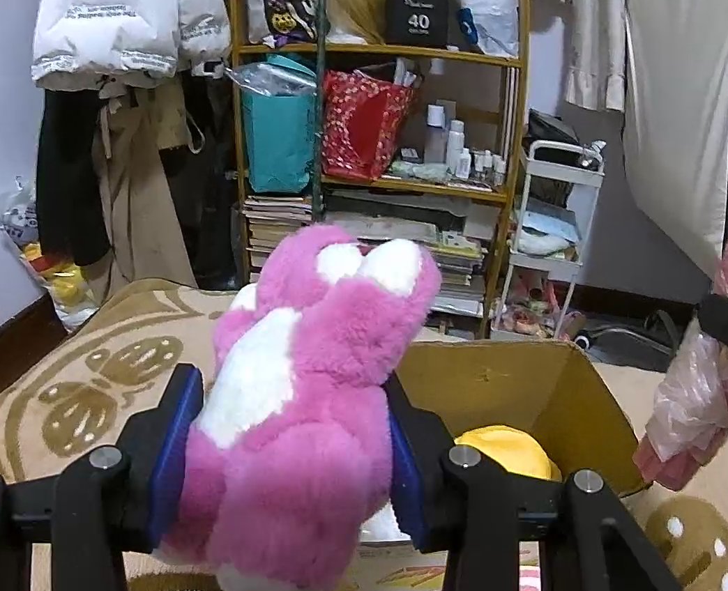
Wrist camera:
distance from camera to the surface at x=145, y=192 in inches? Looks like 37.3 in.
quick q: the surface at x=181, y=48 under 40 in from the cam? yes
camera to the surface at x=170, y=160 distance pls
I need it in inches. That's 38.9 in.
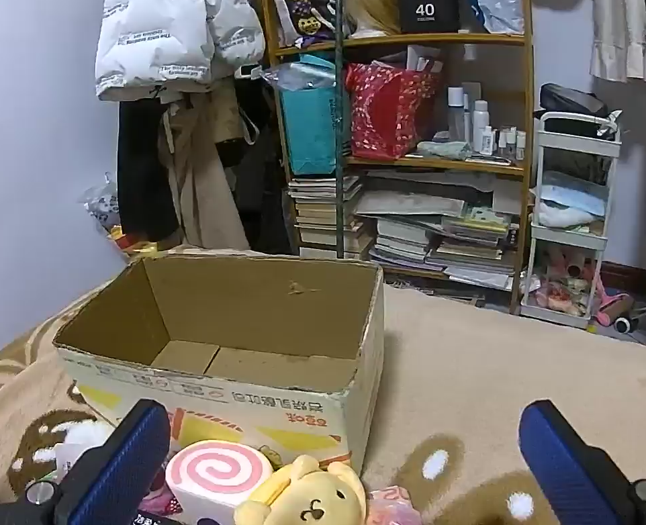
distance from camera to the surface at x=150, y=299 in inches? Looks like 15.9 in.
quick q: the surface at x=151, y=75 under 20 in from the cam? no
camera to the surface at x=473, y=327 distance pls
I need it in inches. That's 16.7 in.
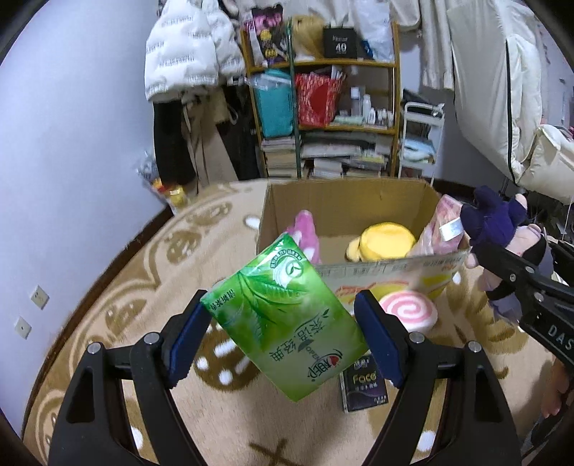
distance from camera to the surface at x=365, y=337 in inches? Looks like 3.5 in.
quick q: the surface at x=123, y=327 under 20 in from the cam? yes
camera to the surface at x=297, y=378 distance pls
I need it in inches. That's 3.4 in.
